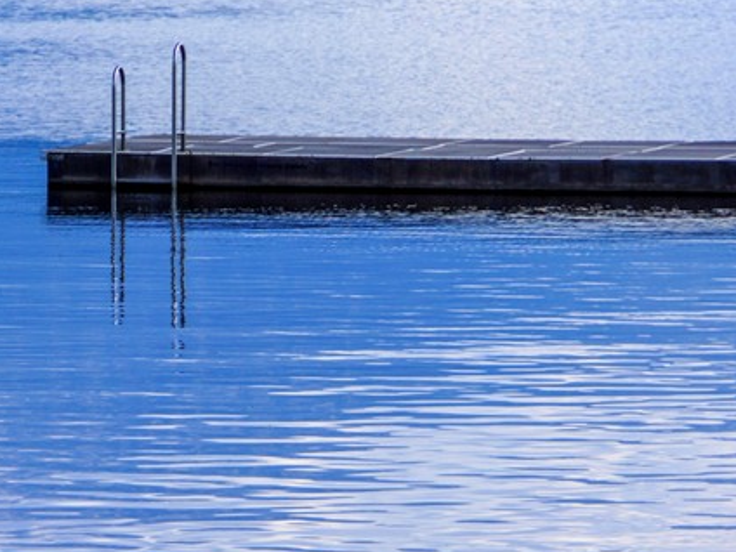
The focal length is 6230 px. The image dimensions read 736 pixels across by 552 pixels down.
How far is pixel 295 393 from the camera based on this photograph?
27652 mm

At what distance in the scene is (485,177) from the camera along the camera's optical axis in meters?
51.4

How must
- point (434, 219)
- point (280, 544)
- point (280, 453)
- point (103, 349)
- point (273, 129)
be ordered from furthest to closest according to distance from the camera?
point (273, 129), point (434, 219), point (103, 349), point (280, 453), point (280, 544)

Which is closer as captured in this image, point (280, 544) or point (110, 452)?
point (280, 544)

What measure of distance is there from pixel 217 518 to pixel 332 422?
14.7 feet

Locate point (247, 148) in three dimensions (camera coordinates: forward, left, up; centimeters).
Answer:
(5335, 103, 109)

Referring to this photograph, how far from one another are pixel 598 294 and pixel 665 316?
2.39 meters

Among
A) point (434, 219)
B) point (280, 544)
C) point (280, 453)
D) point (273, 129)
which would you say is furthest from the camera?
point (273, 129)

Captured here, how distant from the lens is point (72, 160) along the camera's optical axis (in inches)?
2057

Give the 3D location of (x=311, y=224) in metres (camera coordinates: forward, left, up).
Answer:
(46.10, 0.42, 0.38)

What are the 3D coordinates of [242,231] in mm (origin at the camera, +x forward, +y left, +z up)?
(44684, 903, 318)

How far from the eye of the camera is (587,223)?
46.6 m

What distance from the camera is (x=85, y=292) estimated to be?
36.7 m

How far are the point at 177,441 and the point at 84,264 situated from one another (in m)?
15.2

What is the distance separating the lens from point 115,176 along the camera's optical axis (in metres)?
51.9

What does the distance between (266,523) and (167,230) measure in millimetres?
24019

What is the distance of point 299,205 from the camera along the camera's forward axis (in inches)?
1945

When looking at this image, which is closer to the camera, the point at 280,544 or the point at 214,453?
the point at 280,544

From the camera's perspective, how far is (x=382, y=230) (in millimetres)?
45268

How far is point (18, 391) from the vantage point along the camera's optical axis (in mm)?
27907

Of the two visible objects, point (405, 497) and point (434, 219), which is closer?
point (405, 497)

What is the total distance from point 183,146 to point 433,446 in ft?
93.0

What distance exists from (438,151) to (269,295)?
16.7m
